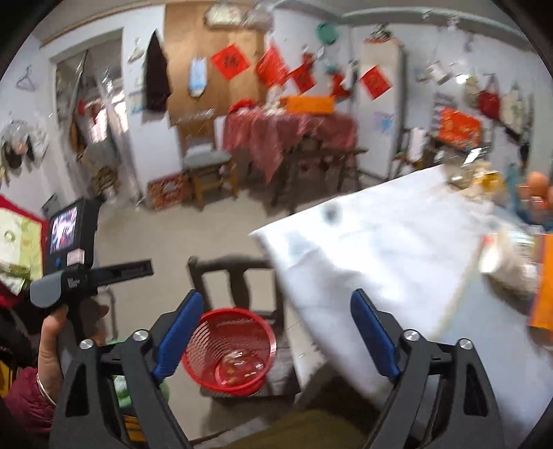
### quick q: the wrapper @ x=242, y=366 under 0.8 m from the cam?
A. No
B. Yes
B.

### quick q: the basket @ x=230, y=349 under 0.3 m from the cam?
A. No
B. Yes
A.

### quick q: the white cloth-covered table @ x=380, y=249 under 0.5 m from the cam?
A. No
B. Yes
B.

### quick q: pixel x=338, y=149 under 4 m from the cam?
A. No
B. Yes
B.

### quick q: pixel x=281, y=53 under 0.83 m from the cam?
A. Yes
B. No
B.

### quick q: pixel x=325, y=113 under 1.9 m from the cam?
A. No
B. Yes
B.

